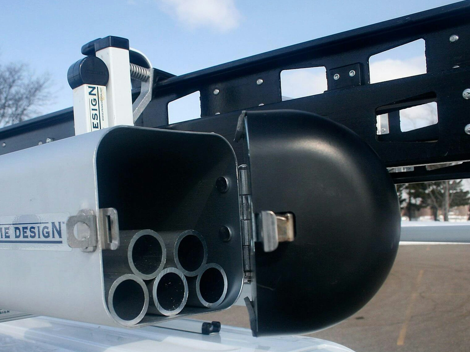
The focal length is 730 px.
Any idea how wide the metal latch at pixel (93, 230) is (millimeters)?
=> 39
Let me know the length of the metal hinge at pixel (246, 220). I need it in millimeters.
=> 103
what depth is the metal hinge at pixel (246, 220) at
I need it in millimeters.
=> 644
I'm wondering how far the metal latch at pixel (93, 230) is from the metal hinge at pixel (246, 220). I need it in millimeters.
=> 153
